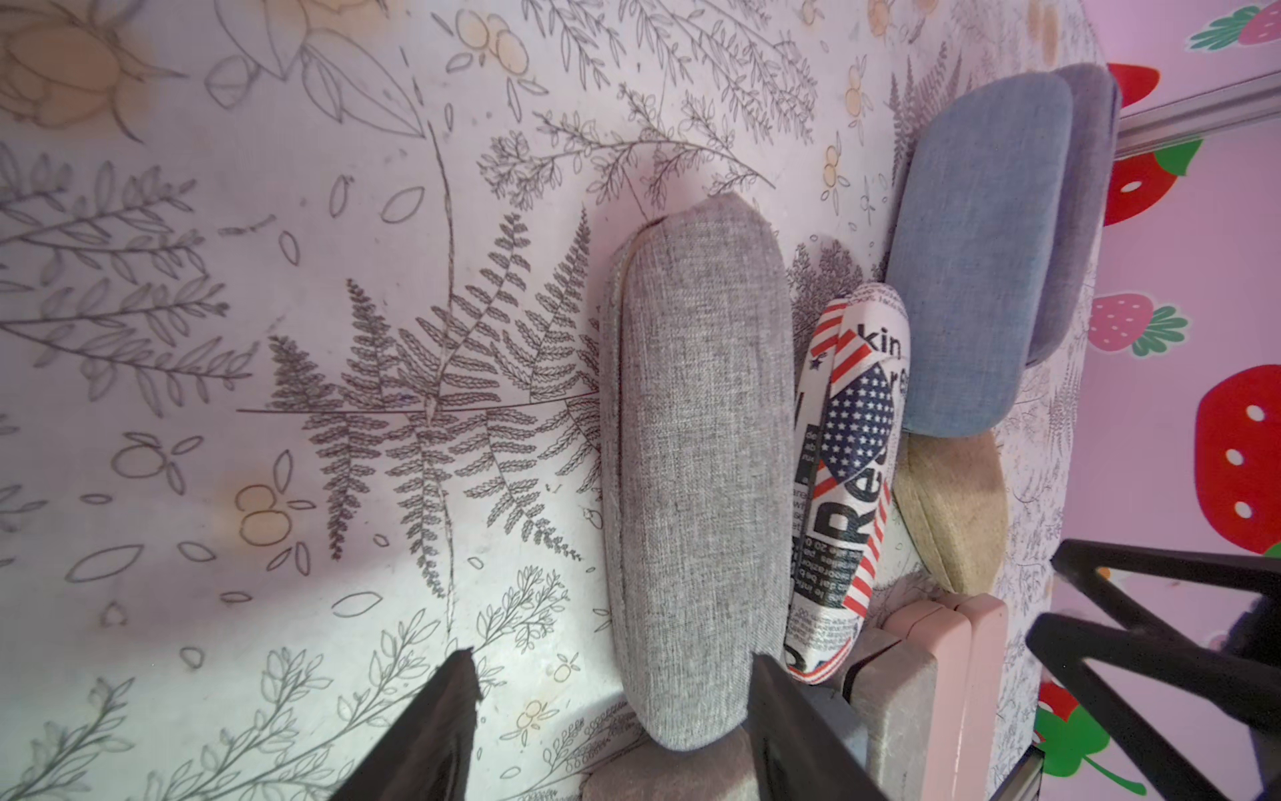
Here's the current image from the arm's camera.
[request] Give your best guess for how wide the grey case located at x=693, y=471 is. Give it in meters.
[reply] 0.061 m
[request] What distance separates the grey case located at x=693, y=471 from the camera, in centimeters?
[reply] 13.1 cm
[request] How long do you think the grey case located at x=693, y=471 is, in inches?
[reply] 6.2 in
